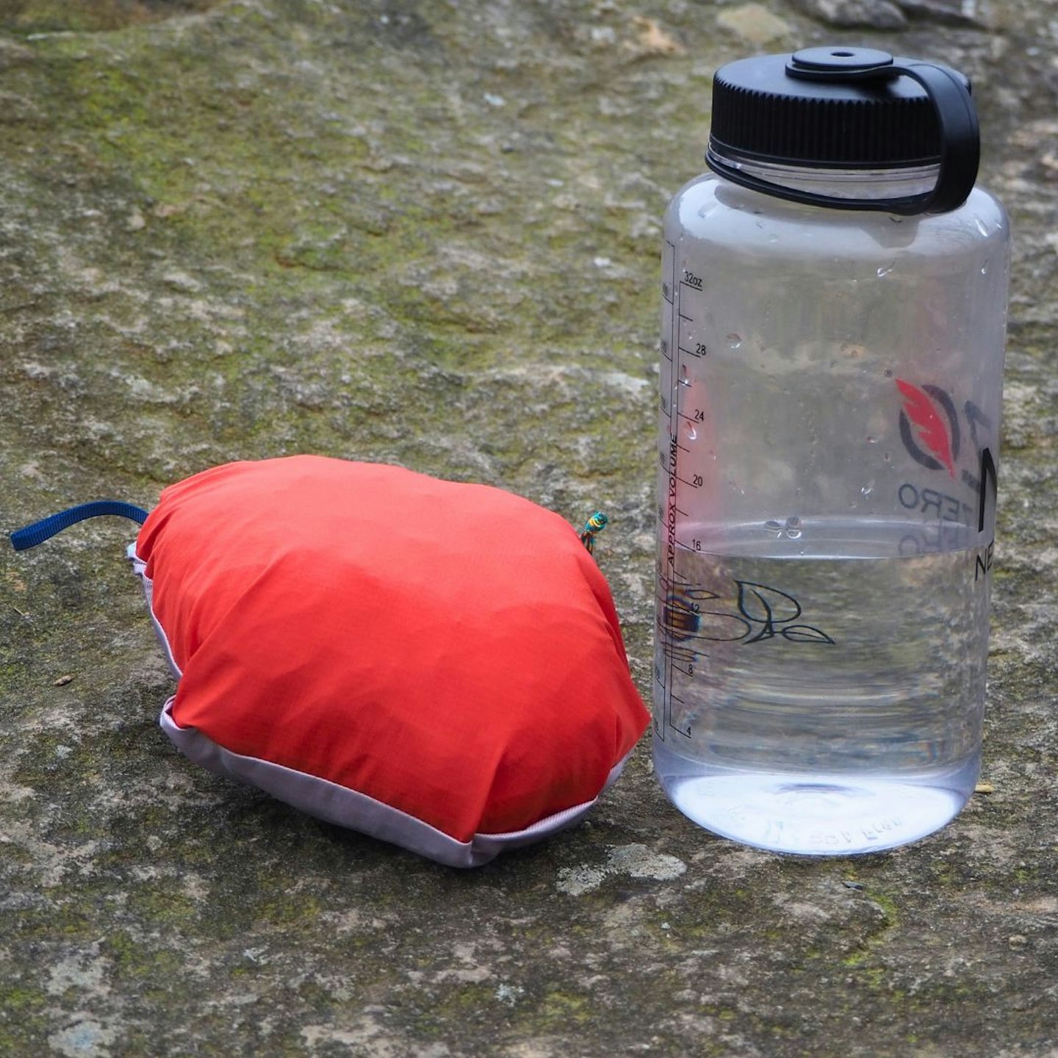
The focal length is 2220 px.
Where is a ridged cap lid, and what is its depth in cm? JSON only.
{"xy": [824, 111], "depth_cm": 54.0}
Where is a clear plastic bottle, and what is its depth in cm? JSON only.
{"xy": [825, 461], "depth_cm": 59.8}
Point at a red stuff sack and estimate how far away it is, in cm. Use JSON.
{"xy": [389, 652], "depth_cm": 55.6}
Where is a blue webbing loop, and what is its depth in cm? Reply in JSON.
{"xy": [71, 519], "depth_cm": 65.9}
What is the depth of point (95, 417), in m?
0.764
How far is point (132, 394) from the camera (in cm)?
77.6
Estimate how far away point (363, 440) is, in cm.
78.1
